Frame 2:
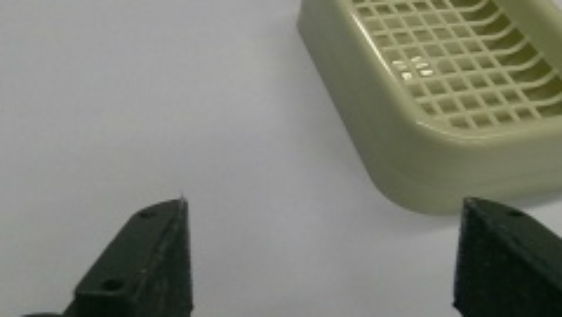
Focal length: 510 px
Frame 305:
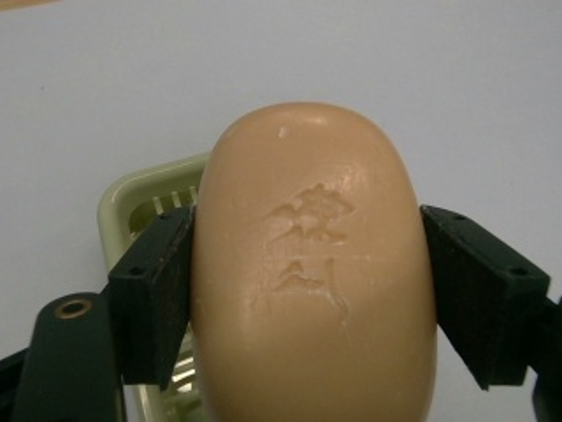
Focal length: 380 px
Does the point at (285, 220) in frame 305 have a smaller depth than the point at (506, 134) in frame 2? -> yep
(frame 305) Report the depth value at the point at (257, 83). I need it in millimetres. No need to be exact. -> ~250 mm
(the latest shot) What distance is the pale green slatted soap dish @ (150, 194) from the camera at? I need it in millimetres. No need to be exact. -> ~174 mm
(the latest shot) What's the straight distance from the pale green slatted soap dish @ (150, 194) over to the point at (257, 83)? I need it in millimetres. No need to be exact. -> ~117 mm
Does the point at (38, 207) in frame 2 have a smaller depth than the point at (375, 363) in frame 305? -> nope
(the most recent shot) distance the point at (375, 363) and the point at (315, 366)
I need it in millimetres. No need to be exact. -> ~12 mm
